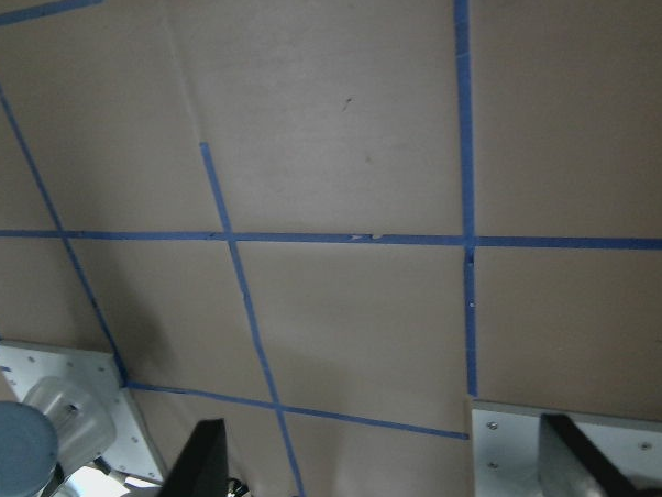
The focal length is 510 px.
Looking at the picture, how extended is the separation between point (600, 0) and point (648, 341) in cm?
28.2

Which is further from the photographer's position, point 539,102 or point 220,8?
point 220,8

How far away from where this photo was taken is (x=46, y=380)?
786mm

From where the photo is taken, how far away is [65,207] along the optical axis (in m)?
0.61

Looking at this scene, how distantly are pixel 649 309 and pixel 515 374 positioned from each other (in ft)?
0.45

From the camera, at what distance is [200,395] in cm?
70.3

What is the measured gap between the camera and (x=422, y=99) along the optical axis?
0.40 metres

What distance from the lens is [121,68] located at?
0.48 meters

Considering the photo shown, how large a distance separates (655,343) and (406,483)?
1.155ft

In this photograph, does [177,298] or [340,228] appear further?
[177,298]

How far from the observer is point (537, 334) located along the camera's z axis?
1.542 feet

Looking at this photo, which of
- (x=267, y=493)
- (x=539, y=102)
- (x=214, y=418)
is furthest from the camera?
(x=267, y=493)

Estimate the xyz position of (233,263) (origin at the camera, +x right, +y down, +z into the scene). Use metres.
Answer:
(-0.106, 0.016, 0.558)

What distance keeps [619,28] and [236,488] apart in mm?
752

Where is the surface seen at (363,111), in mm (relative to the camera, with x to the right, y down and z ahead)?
(27, -113, 422)

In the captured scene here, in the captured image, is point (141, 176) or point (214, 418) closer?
point (141, 176)

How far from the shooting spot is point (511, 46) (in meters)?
0.36

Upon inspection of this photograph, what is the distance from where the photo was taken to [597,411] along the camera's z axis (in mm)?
489

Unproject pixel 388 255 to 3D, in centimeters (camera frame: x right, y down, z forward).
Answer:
(5.5, 0.7, 48.3)

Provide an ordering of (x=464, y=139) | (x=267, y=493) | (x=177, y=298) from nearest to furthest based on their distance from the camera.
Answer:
(x=464, y=139)
(x=177, y=298)
(x=267, y=493)

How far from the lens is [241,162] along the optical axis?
19.25 inches

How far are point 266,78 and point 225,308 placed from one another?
0.28 meters

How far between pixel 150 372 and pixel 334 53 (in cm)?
51.6
